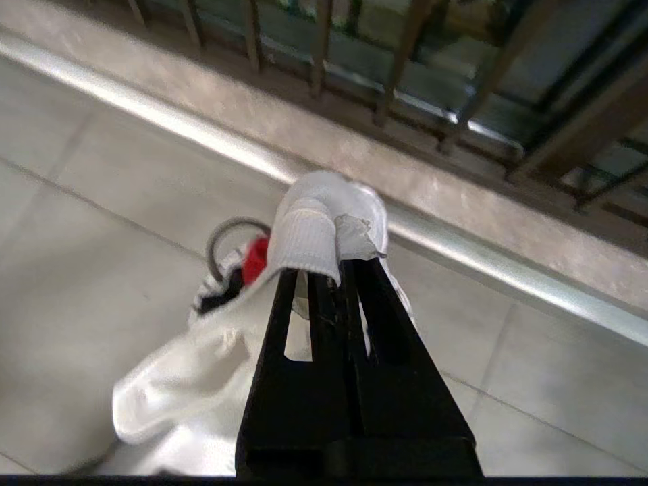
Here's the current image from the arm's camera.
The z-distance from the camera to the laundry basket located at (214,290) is 74.7 cm.
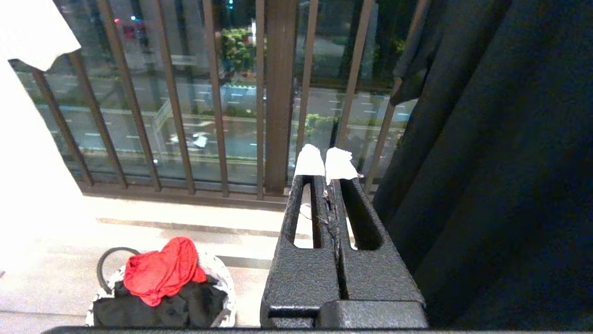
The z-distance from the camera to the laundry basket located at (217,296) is 80.2 cm.
